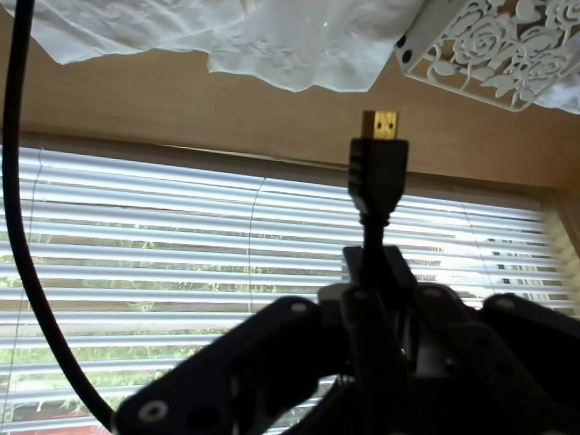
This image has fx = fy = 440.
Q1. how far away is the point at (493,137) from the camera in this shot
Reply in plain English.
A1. The point at (493,137) sits 542 millimetres from the camera.

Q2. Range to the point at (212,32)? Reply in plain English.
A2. In camera coordinates, the point at (212,32) has a depth of 359 millimetres.

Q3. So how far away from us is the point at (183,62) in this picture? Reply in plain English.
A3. The point at (183,62) sits 397 millimetres from the camera.

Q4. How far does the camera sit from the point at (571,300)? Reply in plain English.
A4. Along the camera's viewing axis, the point at (571,300) is 626 millimetres out.

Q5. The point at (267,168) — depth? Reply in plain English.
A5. The point at (267,168) is at a depth of 549 millimetres.

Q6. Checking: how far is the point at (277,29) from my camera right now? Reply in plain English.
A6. Seen from the camera, the point at (277,29) lies at a depth of 362 millimetres.

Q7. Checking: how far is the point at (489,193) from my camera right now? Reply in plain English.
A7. The point at (489,193) sits 665 millimetres from the camera.

